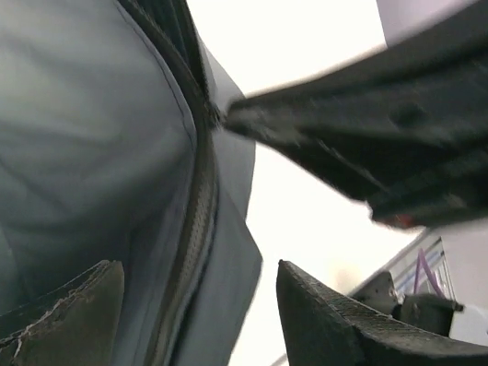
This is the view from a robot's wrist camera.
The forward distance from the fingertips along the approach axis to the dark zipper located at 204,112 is 7.5cm.
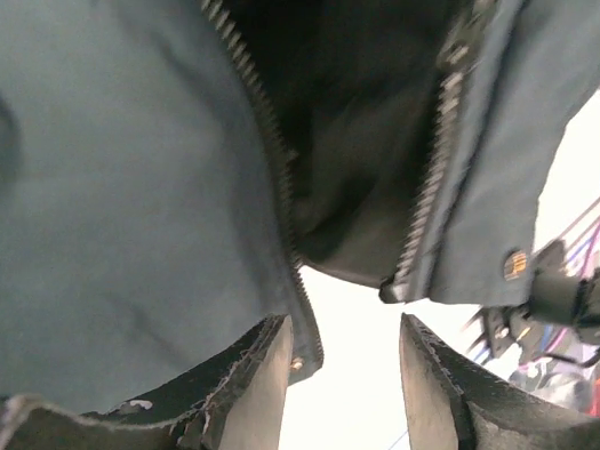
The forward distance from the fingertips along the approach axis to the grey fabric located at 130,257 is 4.1cm.
